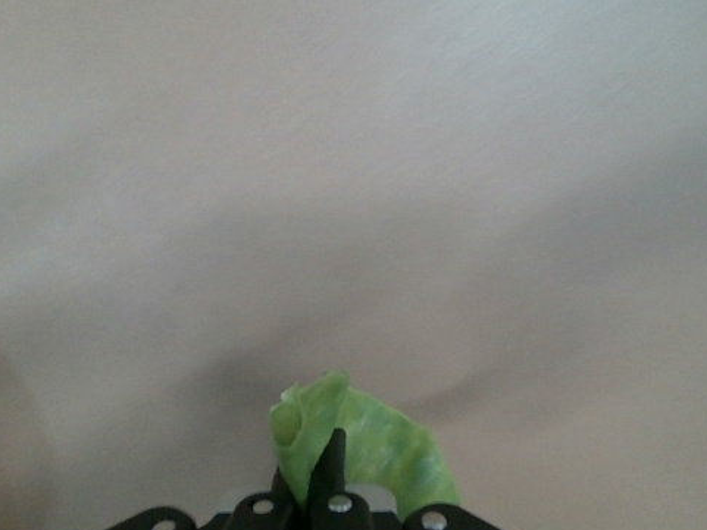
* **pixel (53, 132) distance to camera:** 276mm.
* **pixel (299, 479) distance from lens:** 131mm.
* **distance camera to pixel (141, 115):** 272mm.
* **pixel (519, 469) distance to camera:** 295mm.
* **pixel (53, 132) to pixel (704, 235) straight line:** 316mm.
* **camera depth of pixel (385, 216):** 276mm.
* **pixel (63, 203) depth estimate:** 280mm.
